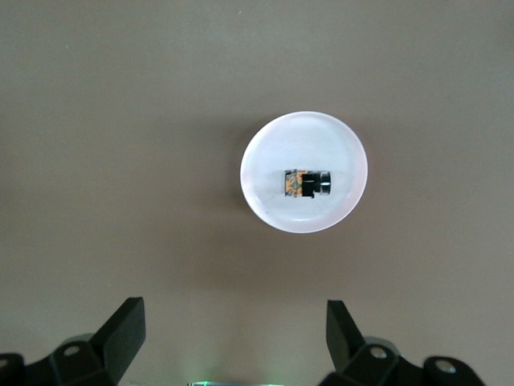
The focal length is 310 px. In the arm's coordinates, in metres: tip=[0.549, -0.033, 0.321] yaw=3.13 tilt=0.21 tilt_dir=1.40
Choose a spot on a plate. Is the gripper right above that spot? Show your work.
Plate: pixel (302, 140)
Where the gripper would land: (256, 166)
Error right in the image ≈ 0.068 m
Error up in the image ≈ 0.039 m
Image right, in the arm's axes = (cos(yaw), sin(yaw)) = (cos(3.13), sin(3.13)) = (-1.000, 0.012)
Image up, in the arm's axes = (-sin(yaw), cos(yaw)) = (-0.012, -1.000)
Move = error right × image right + error up × image up = 0.068 × (-1.000, 0.012) + 0.039 × (-0.012, -1.000) = (-0.068, -0.038) m
Goal = tip + move = (0.549, -0.033) + (-0.068, -0.038) = (0.481, -0.071) m
Length of the move = √((-0.068)² + (-0.038)²) = 0.078 m
Lined up (within 0.02 m)? 0.078 ≥ 0.02, so no
